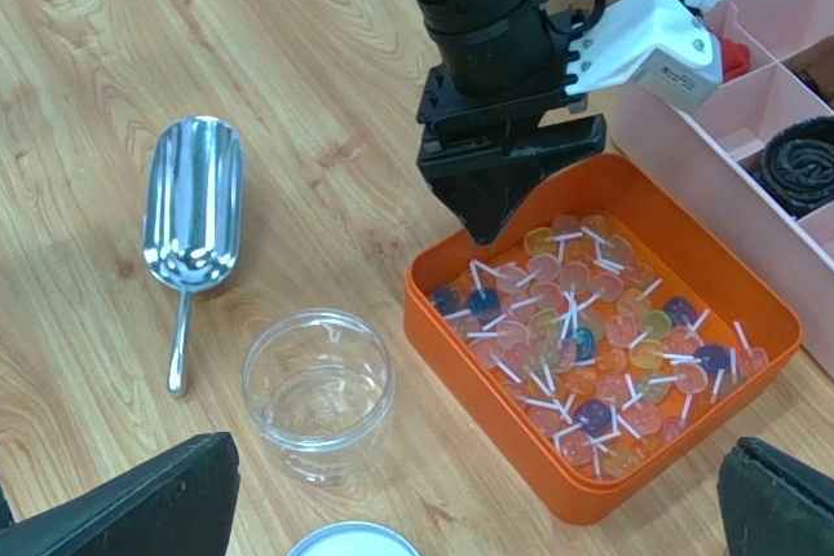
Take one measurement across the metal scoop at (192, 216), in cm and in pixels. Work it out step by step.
Real span: about 17.7 cm
Edges: (180, 395), (199, 116)
Apparent span = sqrt((199 - 180)^2 + (395 - 116)^2) = 280 px
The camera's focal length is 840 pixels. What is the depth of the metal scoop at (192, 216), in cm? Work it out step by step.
Depth = focal length * real span / apparent span = 840 * 17.7 / 280 = 53.1 cm
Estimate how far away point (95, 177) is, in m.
0.582
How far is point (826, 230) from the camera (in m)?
0.562
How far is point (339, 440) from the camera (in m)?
0.447
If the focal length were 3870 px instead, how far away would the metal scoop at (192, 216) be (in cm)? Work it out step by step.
Depth = focal length * real span / apparent span = 3870 * 17.7 / 280 = 244.6 cm
